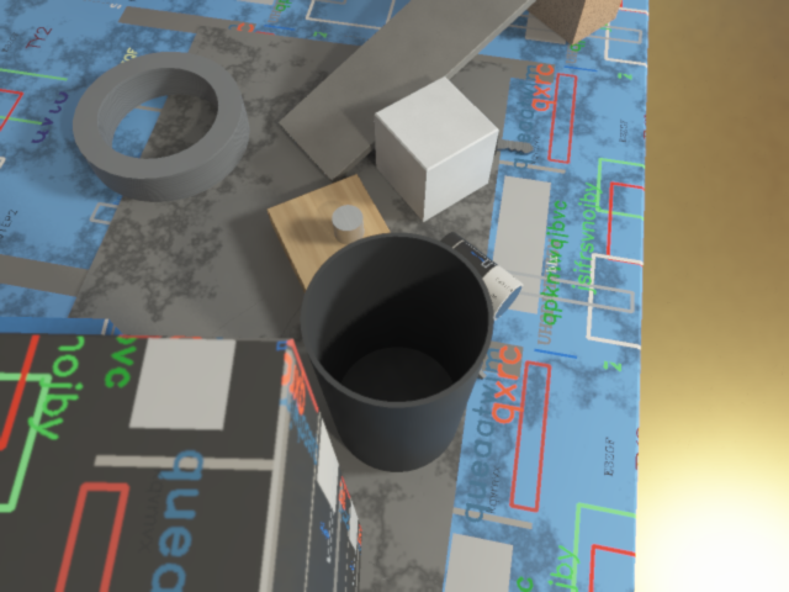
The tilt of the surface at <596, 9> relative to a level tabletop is 90 degrees.
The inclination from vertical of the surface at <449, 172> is 0 degrees.
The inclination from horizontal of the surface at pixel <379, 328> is 89 degrees.
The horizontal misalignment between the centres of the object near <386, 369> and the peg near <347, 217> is 105 mm.
